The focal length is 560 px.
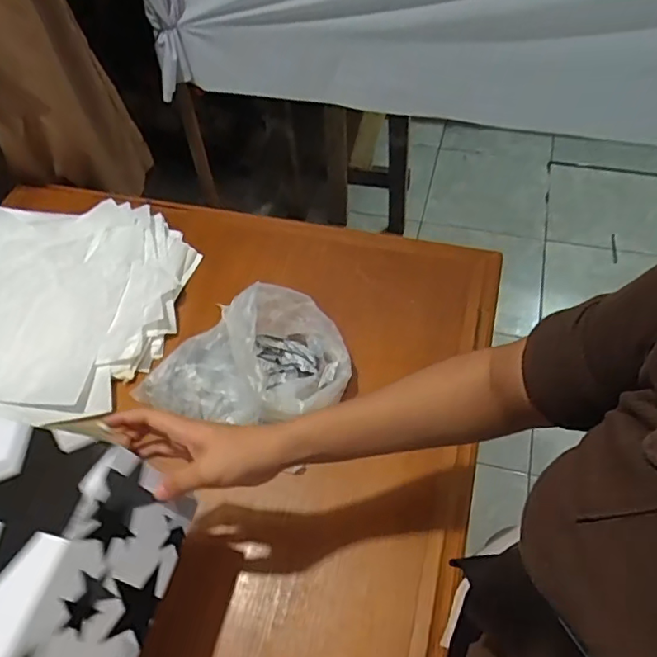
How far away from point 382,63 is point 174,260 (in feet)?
1.569

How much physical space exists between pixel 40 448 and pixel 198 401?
177 millimetres

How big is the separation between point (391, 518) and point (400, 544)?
0.034 m

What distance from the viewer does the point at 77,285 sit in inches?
30.02

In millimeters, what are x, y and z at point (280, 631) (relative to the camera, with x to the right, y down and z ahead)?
(-46, 285, 528)

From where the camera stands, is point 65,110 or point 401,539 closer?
point 401,539

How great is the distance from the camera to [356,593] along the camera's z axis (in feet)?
1.789

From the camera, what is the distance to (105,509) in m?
0.420

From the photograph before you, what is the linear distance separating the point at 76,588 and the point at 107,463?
87 millimetres

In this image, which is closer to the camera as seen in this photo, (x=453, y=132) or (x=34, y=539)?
(x=34, y=539)

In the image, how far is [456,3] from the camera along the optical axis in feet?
2.830

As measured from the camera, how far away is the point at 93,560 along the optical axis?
40.7 centimetres

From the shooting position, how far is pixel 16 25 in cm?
72.7

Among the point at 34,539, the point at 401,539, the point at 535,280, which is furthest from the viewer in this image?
the point at 535,280

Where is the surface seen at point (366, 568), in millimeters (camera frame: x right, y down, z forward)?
(37, 238, 556)

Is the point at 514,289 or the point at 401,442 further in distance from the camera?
the point at 514,289

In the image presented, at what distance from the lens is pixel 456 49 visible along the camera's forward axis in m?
0.877

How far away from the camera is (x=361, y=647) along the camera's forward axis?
1.707ft

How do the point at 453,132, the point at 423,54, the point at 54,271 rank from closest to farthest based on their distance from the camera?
the point at 54,271, the point at 423,54, the point at 453,132

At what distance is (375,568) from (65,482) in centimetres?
30.5

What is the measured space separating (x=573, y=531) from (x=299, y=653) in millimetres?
366

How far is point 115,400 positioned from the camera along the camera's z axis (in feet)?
2.226

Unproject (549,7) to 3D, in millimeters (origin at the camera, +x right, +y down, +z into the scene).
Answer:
(322, -467, 816)
